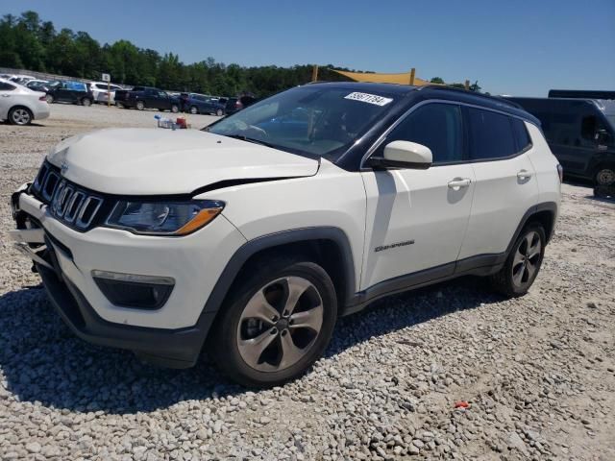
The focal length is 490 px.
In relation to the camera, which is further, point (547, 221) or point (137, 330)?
point (547, 221)

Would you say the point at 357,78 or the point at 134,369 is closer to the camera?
the point at 134,369

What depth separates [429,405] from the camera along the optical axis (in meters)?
2.92

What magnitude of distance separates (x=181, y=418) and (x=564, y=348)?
9.78ft

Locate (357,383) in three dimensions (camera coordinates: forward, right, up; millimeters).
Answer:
(3008, 307, -933)

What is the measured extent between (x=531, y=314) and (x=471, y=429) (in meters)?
2.02

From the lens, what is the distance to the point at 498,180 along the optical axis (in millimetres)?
3949

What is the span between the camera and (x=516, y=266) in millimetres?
4609

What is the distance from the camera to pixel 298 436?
252 centimetres

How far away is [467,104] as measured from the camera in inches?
152

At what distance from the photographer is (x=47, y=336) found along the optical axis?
307cm

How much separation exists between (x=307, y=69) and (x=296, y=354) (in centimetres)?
6264

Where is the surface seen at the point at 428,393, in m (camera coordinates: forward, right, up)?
(3.04, 0.74, -1.00)

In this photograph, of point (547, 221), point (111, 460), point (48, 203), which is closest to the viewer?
point (111, 460)

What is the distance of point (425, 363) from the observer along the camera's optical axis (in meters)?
3.35

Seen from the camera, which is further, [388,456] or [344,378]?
[344,378]

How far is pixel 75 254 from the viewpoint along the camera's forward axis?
2363mm

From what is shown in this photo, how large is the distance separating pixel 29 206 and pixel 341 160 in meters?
1.84

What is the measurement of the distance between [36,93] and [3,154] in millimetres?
6533

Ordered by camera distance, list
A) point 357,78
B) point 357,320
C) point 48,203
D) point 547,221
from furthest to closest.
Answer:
1. point 357,78
2. point 547,221
3. point 357,320
4. point 48,203

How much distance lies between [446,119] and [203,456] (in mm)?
2758

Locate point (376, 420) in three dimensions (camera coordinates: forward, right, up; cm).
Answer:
(271, 38, -104)

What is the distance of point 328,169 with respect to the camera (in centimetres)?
286
